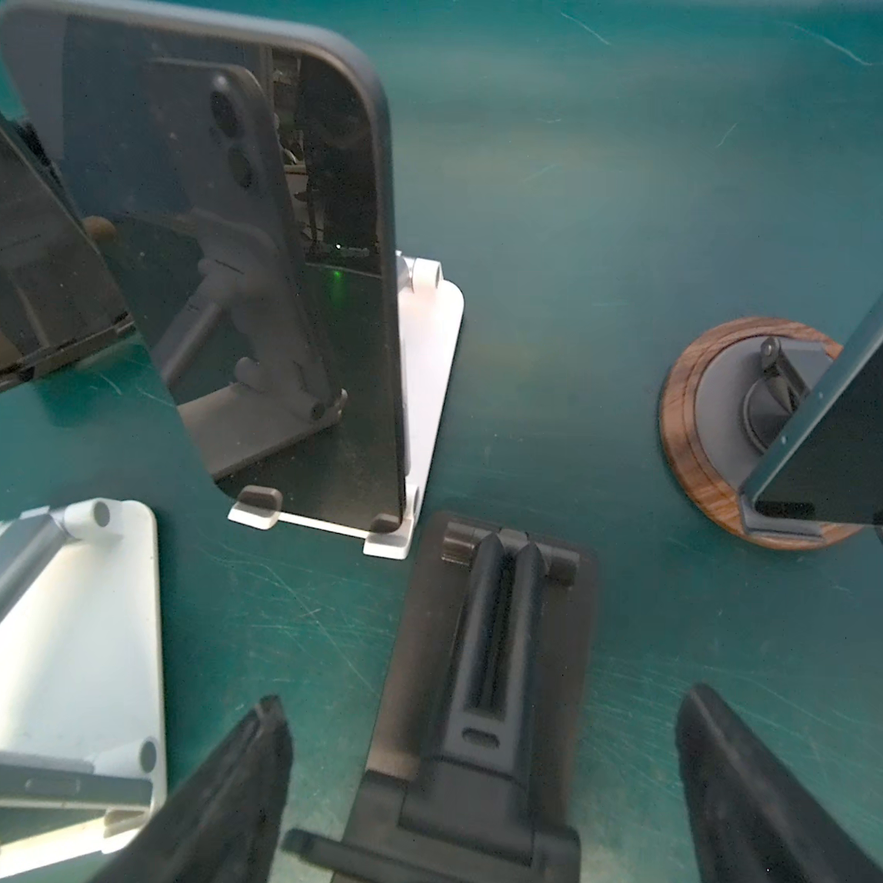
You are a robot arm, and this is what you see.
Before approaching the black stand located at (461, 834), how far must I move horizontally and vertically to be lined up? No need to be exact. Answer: Left by 1 millimetre, then down by 30 millimetres.
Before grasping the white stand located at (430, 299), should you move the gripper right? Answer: No.
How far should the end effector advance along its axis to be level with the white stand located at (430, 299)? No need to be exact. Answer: 163 millimetres.
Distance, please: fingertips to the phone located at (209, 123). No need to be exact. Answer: 112 millimetres.
